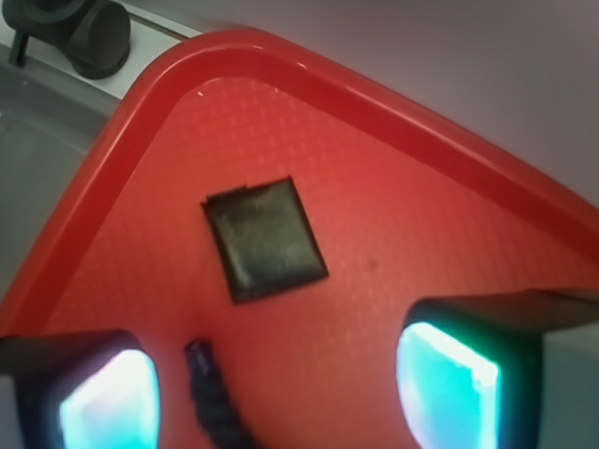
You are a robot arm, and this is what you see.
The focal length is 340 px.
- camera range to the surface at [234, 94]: 18 centimeters
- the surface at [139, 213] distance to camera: 16 centimeters
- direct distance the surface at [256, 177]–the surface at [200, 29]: 10 centimeters
